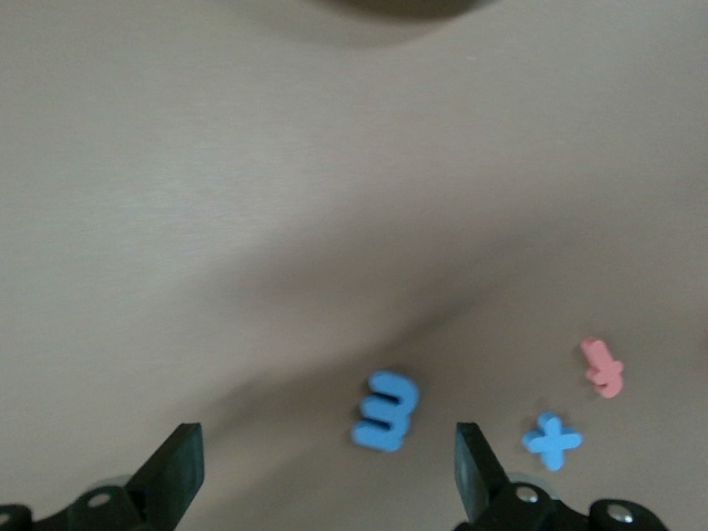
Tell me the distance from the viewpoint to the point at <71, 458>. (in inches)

7.9 in

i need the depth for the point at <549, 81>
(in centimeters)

21.2 cm

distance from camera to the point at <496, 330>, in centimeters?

22.2 cm

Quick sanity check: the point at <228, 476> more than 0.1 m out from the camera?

yes

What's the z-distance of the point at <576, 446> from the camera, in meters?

0.236 m

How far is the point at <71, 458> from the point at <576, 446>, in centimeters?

26.0 cm

